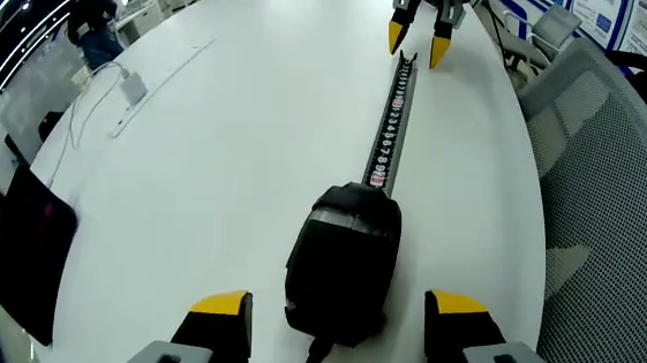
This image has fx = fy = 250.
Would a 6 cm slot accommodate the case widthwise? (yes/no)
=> Yes
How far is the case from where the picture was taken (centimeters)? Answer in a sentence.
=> The camera sees the case at a depth of 8.9 cm.
